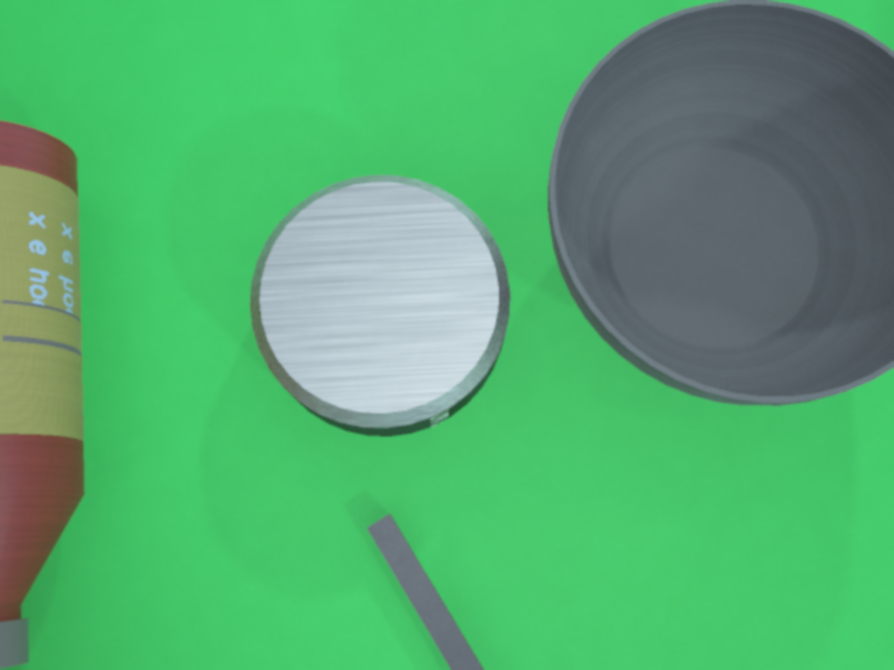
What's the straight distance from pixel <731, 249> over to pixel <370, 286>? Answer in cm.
13.0 centimeters
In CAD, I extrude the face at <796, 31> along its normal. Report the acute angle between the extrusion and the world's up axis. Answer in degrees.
84°
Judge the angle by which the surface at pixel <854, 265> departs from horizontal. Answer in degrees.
50°
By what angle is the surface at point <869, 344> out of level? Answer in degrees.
68°
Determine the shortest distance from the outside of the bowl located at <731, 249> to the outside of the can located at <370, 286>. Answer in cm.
1.7 centimeters
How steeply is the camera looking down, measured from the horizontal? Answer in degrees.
78°
